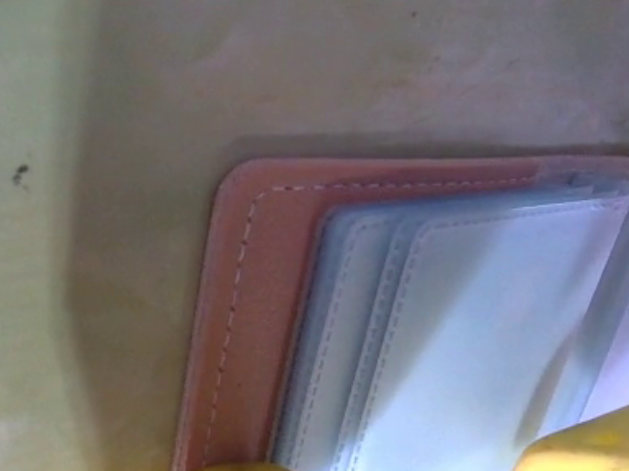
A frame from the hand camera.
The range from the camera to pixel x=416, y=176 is 0.09 m.
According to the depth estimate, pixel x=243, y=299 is 0.08 m from the camera.
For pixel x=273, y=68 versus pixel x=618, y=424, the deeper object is pixel x=618, y=424.
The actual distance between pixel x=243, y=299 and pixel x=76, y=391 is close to 0.02 m.
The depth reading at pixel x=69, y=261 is 0.06 m.
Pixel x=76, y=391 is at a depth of 0.07 m.
